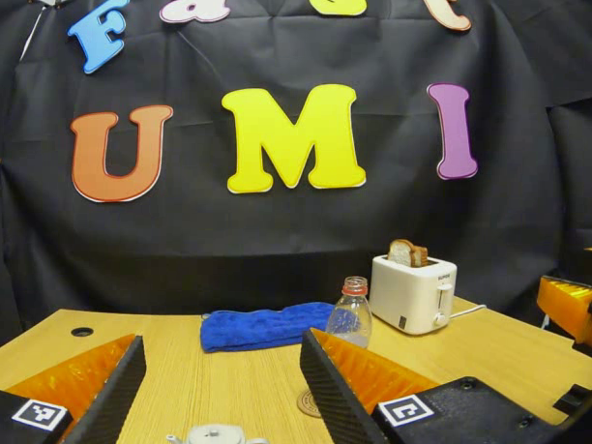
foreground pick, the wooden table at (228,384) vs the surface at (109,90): wooden table at (228,384)
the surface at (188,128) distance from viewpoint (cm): 72.1
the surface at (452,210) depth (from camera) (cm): 77.3
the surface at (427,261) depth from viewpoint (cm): 62.8
